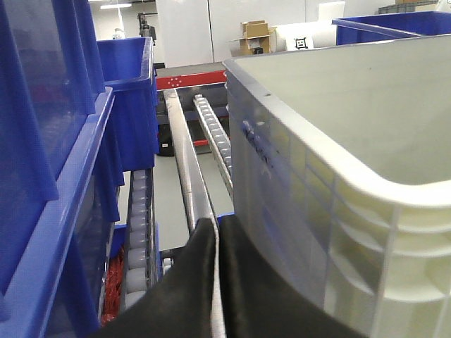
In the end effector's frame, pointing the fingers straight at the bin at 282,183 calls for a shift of 4 cm right and 3 cm down.
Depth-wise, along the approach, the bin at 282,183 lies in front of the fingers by 10 cm.
